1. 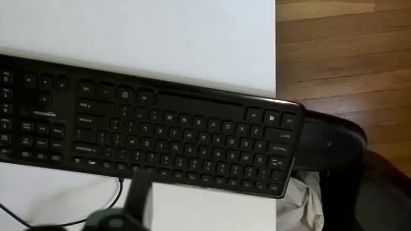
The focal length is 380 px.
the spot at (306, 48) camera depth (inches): 54
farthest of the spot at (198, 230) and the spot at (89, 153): spot at (198, 230)
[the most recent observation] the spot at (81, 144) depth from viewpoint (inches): 19
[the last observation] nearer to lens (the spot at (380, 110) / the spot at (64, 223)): spot at (64, 223)
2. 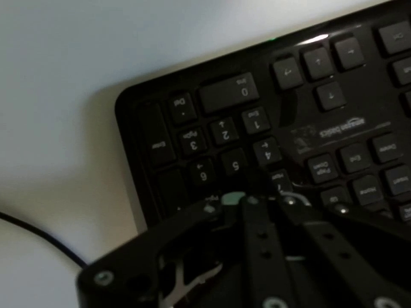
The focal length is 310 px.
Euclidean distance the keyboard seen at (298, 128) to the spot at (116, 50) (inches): 5
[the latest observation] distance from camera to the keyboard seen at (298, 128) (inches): 7
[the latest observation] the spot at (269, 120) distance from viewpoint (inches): 7
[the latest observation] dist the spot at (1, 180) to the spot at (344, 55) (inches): 9
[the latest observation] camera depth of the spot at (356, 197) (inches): 7
